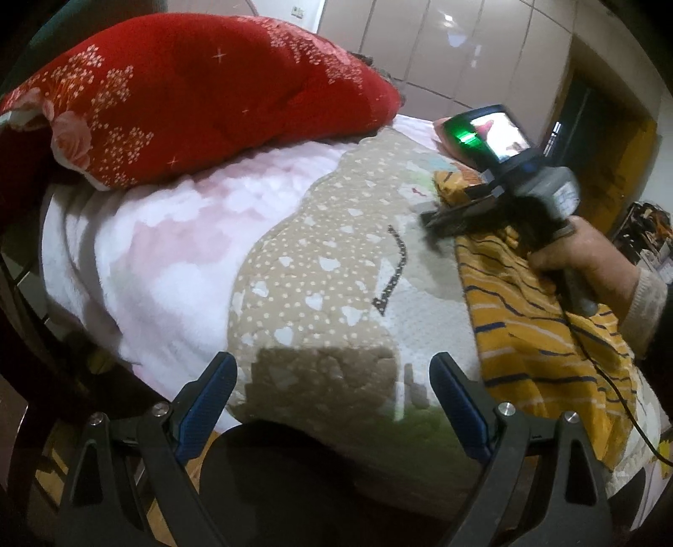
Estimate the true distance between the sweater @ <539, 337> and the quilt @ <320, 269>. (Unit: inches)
8.1 in.
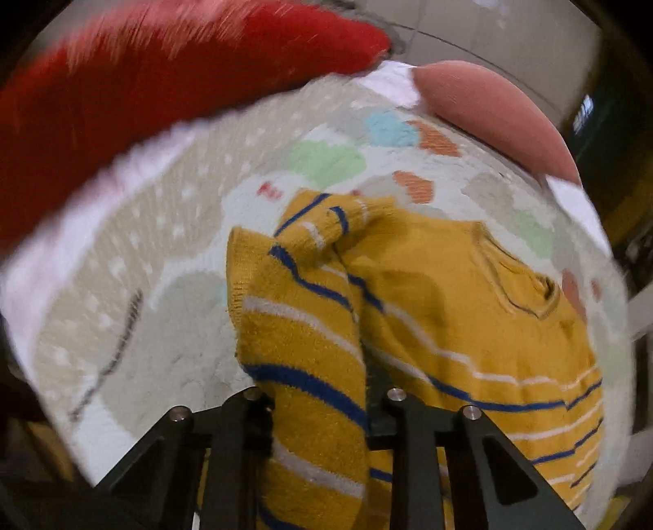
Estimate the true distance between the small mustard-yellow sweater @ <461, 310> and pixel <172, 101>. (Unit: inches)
15.3 in.
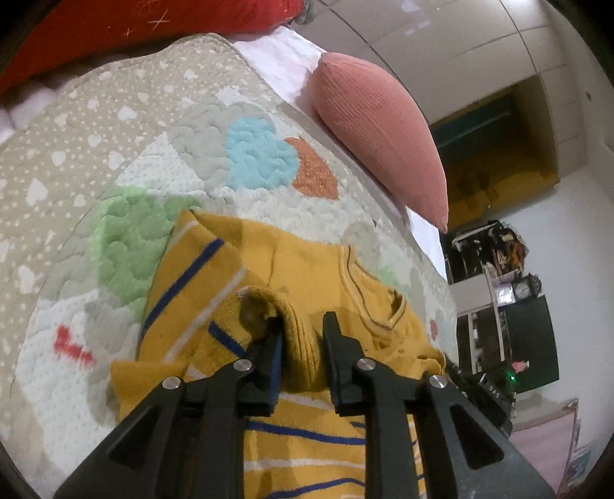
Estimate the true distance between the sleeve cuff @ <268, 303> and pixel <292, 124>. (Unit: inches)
9.5 in.
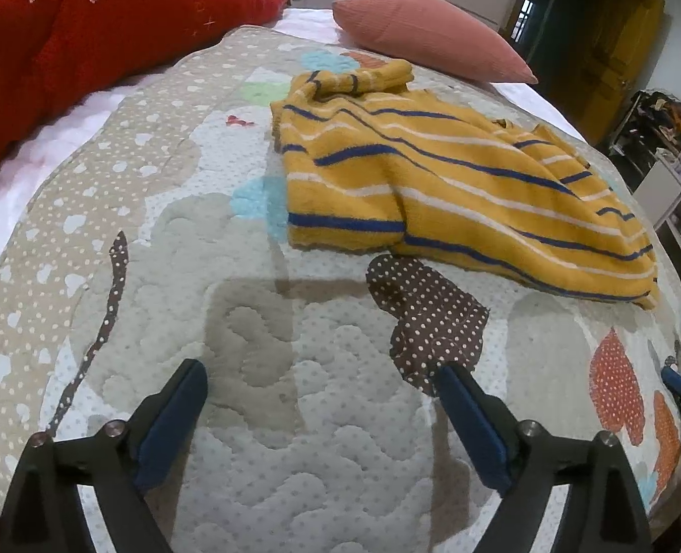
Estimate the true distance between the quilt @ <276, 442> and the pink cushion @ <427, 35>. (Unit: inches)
24.4 in.
